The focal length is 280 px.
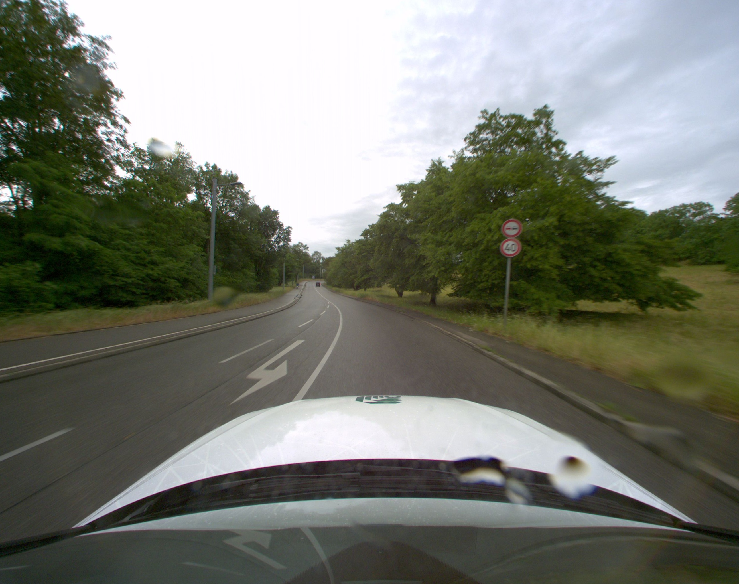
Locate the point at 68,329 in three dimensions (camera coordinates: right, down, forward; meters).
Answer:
(-9.95, 1.25, 9.00)

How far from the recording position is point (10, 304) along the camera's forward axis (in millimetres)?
9143

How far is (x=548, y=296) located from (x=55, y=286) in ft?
62.1

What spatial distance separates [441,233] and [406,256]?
682 cm

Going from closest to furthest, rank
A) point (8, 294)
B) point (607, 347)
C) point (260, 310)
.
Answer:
point (607, 347) < point (8, 294) < point (260, 310)

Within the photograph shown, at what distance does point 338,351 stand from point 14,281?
11.2 metres

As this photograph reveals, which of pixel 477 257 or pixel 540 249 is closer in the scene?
pixel 540 249

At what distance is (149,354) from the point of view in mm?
7149

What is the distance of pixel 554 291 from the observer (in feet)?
37.5

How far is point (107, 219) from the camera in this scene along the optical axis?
1395cm

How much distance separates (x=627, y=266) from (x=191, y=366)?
51.1 feet

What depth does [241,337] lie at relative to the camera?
969 cm

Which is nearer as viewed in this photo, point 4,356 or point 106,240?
point 4,356

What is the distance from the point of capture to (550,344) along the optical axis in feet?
20.6

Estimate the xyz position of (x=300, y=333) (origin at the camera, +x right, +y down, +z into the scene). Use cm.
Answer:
(-275, 157, 1028)

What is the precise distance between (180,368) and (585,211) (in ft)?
53.0

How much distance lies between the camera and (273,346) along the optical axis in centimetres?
790

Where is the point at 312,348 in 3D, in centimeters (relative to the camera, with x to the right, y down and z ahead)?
(-168, 155, 743)

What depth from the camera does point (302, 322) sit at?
13664mm

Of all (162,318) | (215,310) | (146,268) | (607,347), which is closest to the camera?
(607,347)

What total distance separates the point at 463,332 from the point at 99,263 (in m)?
16.0

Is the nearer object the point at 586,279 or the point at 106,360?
the point at 106,360

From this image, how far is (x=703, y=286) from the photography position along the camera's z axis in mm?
28762
